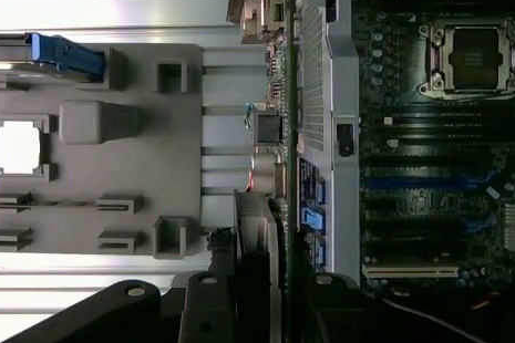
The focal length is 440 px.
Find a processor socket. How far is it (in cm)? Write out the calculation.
Pixel: (472, 53)
Opposite edges: (472, 19), (472, 99)
Size in the image = 99 - 19 = 80 px
Physical size ≈ 7.4 cm
Distance from the camera = focal length × physical size / size in the image = 440 × 7.4 / 80 = 40.7 cm
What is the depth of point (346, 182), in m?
0.26
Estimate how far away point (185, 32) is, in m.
0.43
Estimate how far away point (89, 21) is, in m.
0.43
